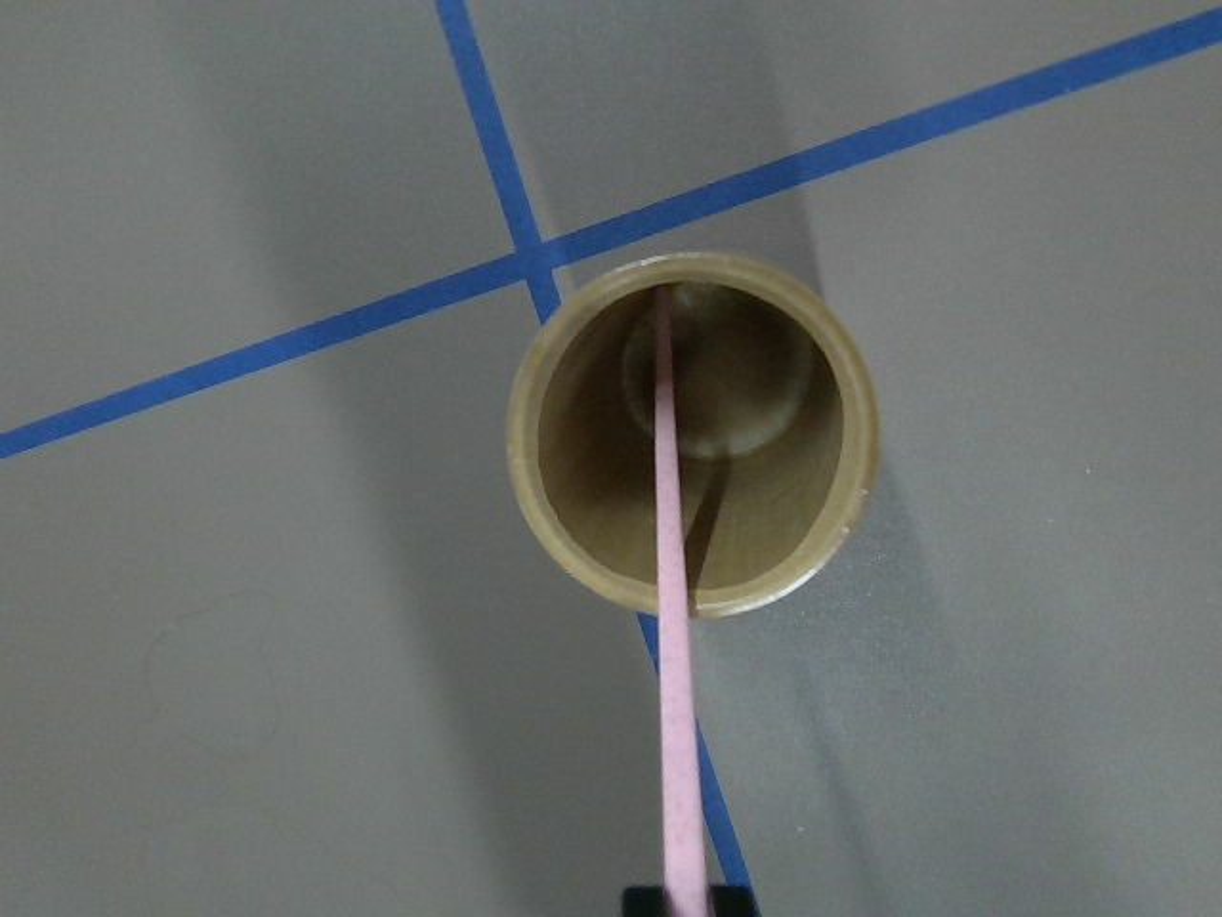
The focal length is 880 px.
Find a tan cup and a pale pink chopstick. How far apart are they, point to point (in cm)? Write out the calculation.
Tan cup: pixel (774, 392), depth ≈ 28.5 cm
Pale pink chopstick: pixel (684, 877), depth ≈ 13.2 cm
Offset across the image ≈ 9.3 cm
Depth offset = 28.5 - 13.2 = 15.3 cm
Straight-line distance = sqrt(offset across the image^2 + depth offset^2) = sqrt(9.3^2 + 15.3^2) = 17.9 cm
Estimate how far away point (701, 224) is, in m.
0.304
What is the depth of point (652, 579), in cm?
20.9
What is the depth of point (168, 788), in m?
0.402
